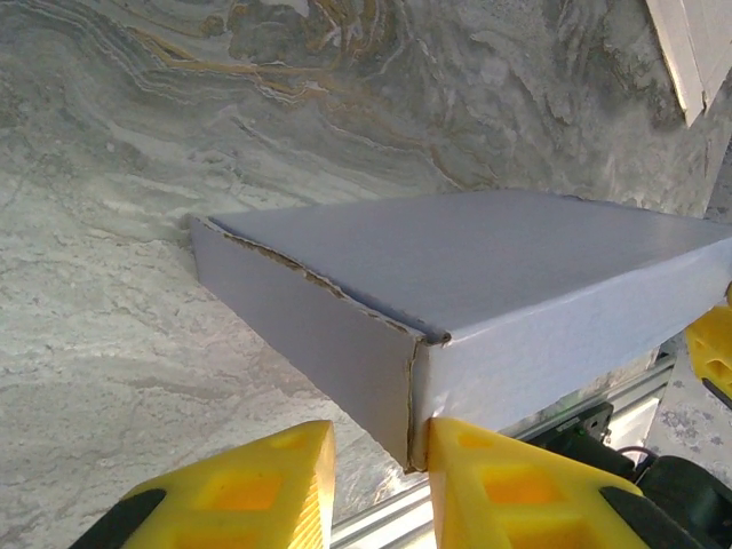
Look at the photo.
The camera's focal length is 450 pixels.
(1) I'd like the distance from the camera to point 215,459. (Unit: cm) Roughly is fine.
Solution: 7 centimeters
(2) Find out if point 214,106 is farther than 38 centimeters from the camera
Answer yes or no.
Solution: no
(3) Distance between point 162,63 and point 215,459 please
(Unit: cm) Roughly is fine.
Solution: 14 centimeters
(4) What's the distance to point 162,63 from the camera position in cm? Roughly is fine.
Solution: 16 centimeters
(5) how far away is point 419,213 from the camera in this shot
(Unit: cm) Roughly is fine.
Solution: 20 centimeters
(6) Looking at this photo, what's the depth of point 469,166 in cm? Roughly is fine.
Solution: 27 centimeters
